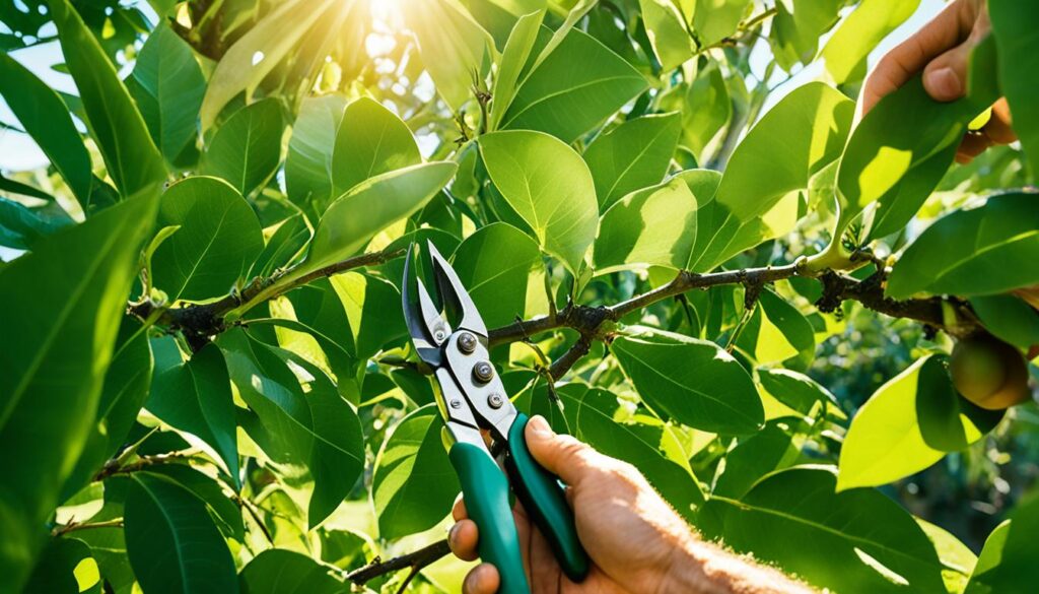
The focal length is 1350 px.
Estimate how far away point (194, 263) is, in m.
0.872
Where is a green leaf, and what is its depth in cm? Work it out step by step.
Pixel: (910, 146)
Edge pixels: (846, 217), (993, 47)
Span in pixels = √((993 − 846)² + (217 − 47)²) = 225 px
Physical span ≈ 13.4 cm
Distance = focal length × physical span ÷ span in pixels = 1350 × 13.4 ÷ 225 = 80.4 cm
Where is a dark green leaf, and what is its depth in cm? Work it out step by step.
Pixel: (691, 383)
Edge pixels: (612, 343), (764, 418)
Span in pixels = √((764 − 612)² + (418 − 343)²) = 169 px
Physical span ≈ 12.0 cm
Distance = focal length × physical span ÷ span in pixels = 1350 × 12.0 ÷ 169 = 95.9 cm
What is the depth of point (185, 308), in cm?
88.8
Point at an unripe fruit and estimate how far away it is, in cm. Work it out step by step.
Pixel: (989, 373)
Edge pixels: (953, 349), (1029, 396)
Span in pixels = √((1029 − 953)² + (396 − 349)²) = 89 px
Physical span ≈ 5.3 cm
Distance = focal length × physical span ÷ span in pixels = 1350 × 5.3 ÷ 89 = 80.4 cm
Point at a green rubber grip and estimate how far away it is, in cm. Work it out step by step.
Pixel: (545, 503)
Edge pixels: (509, 427), (581, 580)
Span in pixels = √((581 − 509)² + (580 − 427)²) = 169 px
Physical span ≈ 11.9 cm
Distance = focal length × physical span ÷ span in pixels = 1350 × 11.9 ÷ 169 = 95.1 cm
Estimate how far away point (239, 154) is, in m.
1.019
